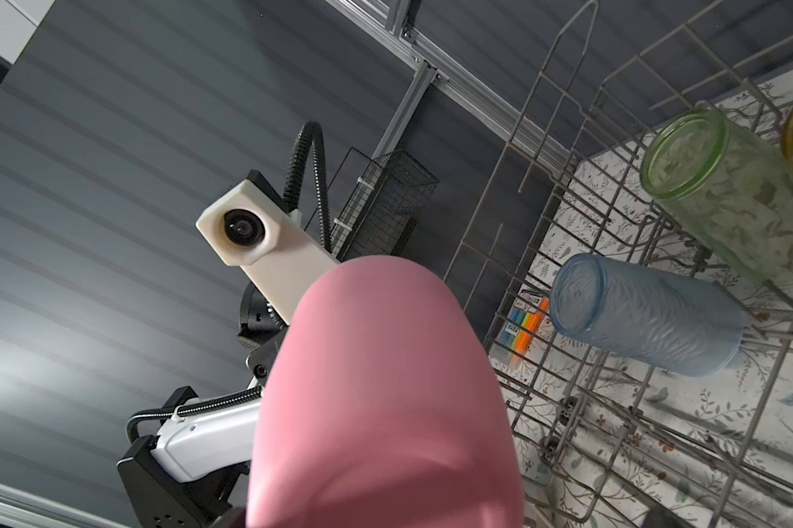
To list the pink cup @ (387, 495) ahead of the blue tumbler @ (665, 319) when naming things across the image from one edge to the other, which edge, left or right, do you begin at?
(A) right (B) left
B
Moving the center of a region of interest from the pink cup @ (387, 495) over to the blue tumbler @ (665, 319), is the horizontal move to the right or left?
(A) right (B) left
A
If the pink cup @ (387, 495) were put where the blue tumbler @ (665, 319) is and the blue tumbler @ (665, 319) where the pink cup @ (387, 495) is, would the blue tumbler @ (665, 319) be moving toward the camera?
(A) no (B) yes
B
